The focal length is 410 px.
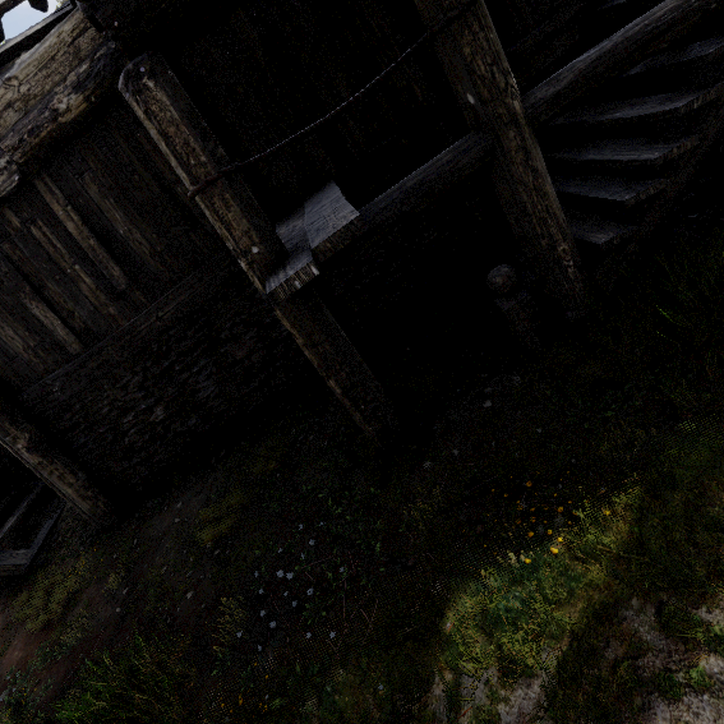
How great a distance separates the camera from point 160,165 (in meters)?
5.07

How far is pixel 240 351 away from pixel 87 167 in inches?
119

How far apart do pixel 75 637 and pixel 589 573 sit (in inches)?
243

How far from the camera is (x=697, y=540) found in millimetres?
2378

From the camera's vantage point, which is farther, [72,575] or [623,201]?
[72,575]

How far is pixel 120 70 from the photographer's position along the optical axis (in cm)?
451

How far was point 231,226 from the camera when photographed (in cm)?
336

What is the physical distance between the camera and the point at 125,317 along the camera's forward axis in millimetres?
5755

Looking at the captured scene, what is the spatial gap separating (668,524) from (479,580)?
1271mm

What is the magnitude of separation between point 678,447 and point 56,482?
8.02m

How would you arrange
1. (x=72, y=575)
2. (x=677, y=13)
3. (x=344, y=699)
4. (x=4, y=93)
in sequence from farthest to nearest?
(x=72, y=575)
(x=4, y=93)
(x=677, y=13)
(x=344, y=699)

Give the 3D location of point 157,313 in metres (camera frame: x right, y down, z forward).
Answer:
(-2.92, -0.70, 5.75)

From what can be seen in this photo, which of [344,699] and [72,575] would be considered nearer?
[344,699]

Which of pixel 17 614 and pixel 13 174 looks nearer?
pixel 13 174

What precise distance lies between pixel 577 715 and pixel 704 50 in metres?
4.71

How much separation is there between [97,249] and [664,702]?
6694 millimetres

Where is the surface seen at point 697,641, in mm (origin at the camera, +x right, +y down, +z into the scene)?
(1619, 1347, 2048)

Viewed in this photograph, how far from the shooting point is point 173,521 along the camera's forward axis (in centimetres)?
615

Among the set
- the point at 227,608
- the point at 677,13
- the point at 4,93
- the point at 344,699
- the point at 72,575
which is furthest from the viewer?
the point at 72,575

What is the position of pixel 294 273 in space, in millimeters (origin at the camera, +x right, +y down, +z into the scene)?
(-538, -698, 3176)

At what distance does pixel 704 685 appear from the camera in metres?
1.92

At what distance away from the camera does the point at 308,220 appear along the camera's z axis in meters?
3.98

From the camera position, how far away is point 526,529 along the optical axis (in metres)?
3.11
